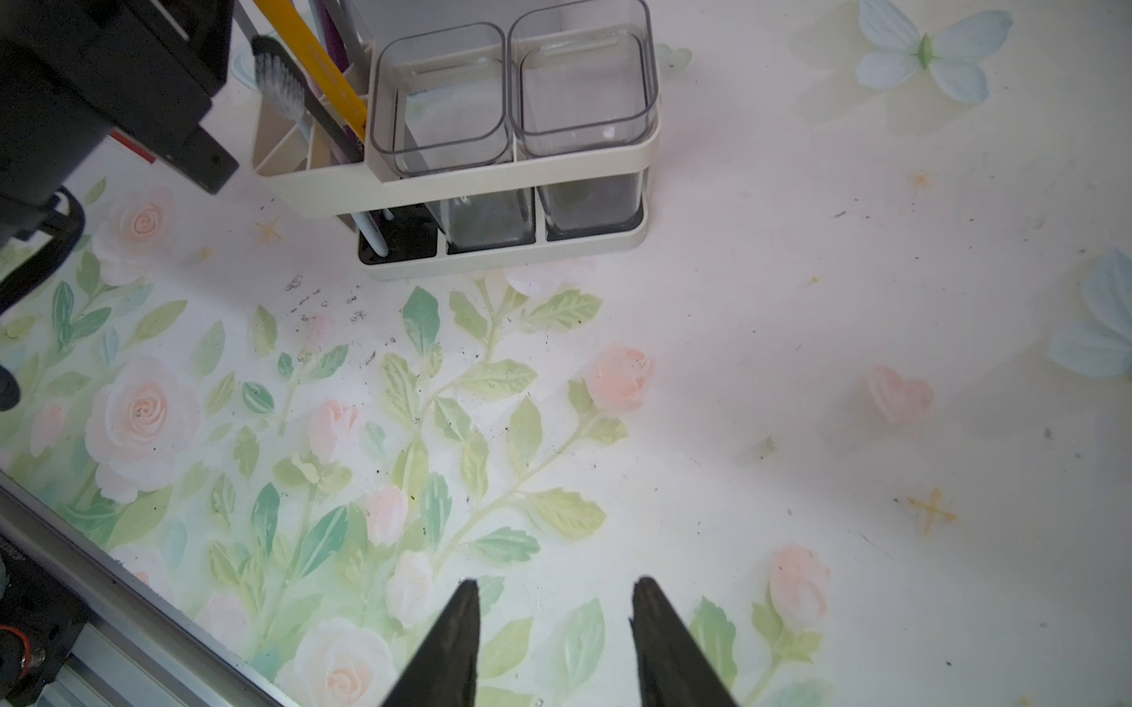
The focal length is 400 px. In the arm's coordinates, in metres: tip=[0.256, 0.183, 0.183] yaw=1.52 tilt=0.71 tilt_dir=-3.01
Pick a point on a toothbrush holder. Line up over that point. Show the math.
Toothbrush holder: pixel (508, 178)
Where the gripper would land: (598, 514)
Error right in the picture: about -0.044 m
Error up in the picture: about 0.176 m
Picture right, in the arm's axes = (cos(yaw), sin(yaw)) = (cos(1.52), sin(1.52)) = (0.051, 0.999)
Picture up, in the arm's axes = (-sin(yaw), cos(yaw)) = (-0.999, 0.051)
Move = error right * picture right + error up * picture up = -0.044 * (0.051, 0.999) + 0.176 * (-0.999, 0.051) = (-0.178, -0.035) m
Target = tip + move = (0.256, 0.183) + (-0.178, -0.035) = (0.078, 0.148) m
Length of the move = sqrt((-0.178)^2 + (-0.035)^2) = 0.181 m
Already lined up (within 0.02 m)? 0.181 >= 0.02, so no
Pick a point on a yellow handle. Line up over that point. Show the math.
Yellow handle: pixel (312, 66)
Where the gripper would land: (598, 514)
Error right in the picture: about -0.131 m
Error up in the picture: about 0.206 m
Picture right, in the arm's axes = (cos(yaw), sin(yaw)) = (cos(1.52), sin(1.52)) = (0.051, 0.999)
Picture up, in the arm's axes = (-sin(yaw), cos(yaw)) = (-0.999, 0.051)
Move = error right * picture right + error up * picture up = -0.131 * (0.051, 0.999) + 0.206 * (-0.999, 0.051) = (-0.212, -0.120) m
Target = tip + move = (0.256, 0.183) + (-0.212, -0.120) = (0.044, 0.063) m
Length of the move = sqrt((-0.212)^2 + (-0.120)^2) = 0.244 m
Already lined up (within 0.02 m)? 0.244 >= 0.02, so no
